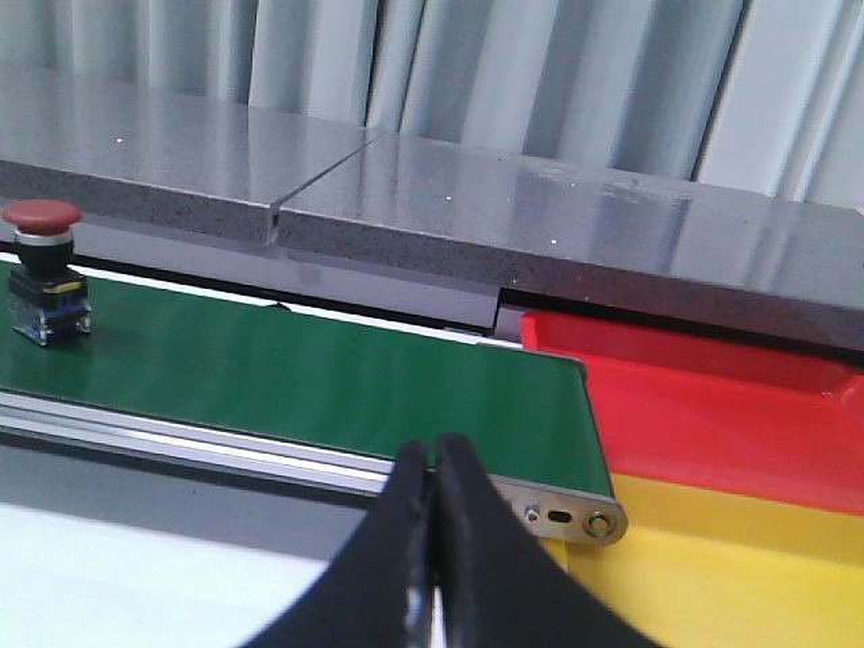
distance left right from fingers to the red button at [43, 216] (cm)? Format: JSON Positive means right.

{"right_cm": -21.4}

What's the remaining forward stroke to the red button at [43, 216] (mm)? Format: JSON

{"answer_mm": 267}

